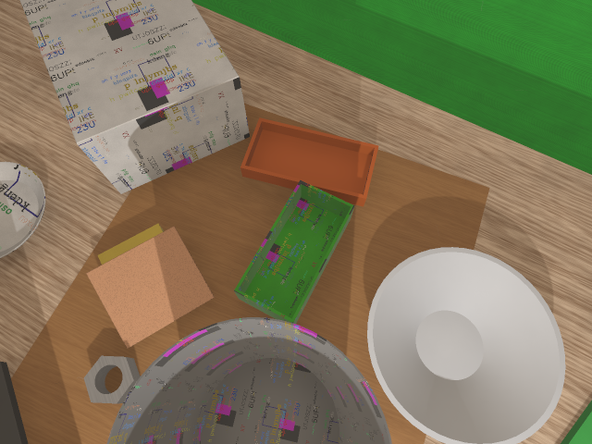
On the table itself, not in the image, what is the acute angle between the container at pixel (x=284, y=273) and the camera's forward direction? 28 deg
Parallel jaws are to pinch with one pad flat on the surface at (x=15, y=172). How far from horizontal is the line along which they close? 48 deg
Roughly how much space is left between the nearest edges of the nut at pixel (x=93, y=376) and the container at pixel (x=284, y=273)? 4.4 inches
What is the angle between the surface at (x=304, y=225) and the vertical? 90 deg
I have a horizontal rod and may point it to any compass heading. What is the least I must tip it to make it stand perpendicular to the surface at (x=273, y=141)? 90 deg
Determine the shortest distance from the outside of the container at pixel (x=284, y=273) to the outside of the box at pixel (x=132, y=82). 3.8 inches
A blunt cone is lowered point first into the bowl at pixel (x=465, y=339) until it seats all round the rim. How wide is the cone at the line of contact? 6.3 inches
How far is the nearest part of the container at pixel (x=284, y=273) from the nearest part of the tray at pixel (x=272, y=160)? 0.2 inches
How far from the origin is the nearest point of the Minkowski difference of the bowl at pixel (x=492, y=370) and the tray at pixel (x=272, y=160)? 3.2 inches
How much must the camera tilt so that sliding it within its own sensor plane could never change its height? 23 deg
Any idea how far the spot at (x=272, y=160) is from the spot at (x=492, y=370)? 12.0 inches
